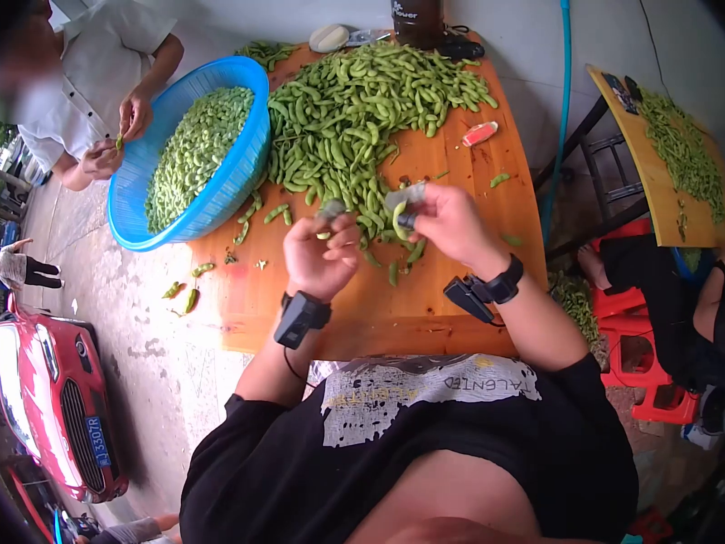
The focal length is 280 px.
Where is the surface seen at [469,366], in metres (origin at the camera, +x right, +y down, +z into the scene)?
(0.113, 0.101, 0.267)

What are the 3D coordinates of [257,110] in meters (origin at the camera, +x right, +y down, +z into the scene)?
(-0.159, -0.239, 0.341)

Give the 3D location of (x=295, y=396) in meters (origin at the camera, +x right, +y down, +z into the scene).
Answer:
(-0.095, 0.174, 0.355)

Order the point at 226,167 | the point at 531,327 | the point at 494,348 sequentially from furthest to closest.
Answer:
the point at 494,348 → the point at 226,167 → the point at 531,327

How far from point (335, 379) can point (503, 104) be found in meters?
0.580

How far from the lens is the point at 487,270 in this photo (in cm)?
29.1

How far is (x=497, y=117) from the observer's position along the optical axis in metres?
0.440

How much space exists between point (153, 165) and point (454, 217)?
2.264 ft

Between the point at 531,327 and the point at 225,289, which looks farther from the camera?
the point at 225,289

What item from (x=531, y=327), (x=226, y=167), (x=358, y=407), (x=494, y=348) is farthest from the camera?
(x=494, y=348)

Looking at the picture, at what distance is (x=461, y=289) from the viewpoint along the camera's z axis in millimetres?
323

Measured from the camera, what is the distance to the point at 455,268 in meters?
0.403

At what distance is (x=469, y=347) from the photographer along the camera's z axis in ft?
1.267

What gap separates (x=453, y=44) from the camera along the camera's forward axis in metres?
0.477

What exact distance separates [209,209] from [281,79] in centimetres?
40.2

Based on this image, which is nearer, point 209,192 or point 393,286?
point 209,192

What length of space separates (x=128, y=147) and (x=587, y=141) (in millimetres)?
1367

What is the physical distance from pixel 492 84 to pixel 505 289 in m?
0.476

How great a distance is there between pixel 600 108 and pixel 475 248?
0.846 meters

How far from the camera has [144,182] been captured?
1.598ft

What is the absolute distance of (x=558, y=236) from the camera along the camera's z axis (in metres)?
1.156

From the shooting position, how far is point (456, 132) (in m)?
0.443

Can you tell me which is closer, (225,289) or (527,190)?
(527,190)
